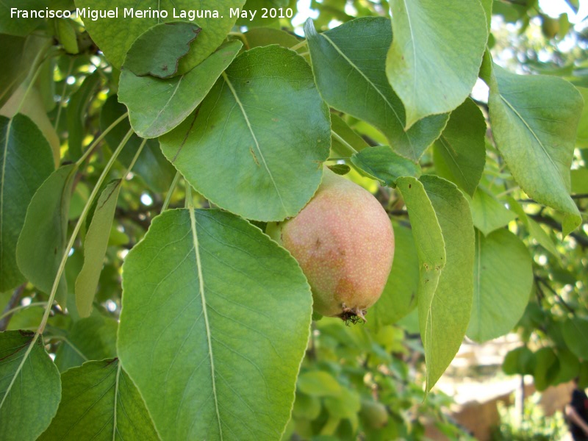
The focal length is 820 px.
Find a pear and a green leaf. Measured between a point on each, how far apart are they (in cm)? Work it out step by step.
Pear: at (341, 246), depth ≈ 27.1 cm
Green leaf: at (450, 282), depth ≈ 28.8 cm
Offset in the image plane ≈ 4.1 cm
Depth offset = 28.8 - 27.1 = 1.7 cm
Straight-line distance = √(offset in the image plane² + depth offset²) = √(4.1² + 1.7²) = 4.4 cm
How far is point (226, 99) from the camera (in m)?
0.29
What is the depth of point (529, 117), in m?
0.30
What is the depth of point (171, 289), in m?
0.26
